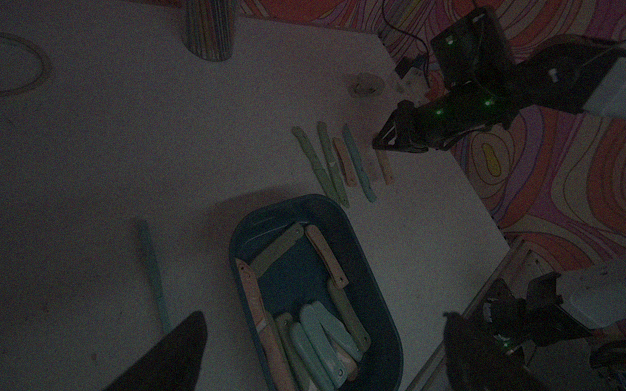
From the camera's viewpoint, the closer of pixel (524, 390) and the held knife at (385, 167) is pixel (524, 390).
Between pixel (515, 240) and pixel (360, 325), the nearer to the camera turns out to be pixel (360, 325).
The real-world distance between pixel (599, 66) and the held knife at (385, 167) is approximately 11.9 in.
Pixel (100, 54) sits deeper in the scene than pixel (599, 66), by 4.7 in.
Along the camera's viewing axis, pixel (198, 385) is 10.0 in out.
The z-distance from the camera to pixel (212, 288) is 11.5 in.
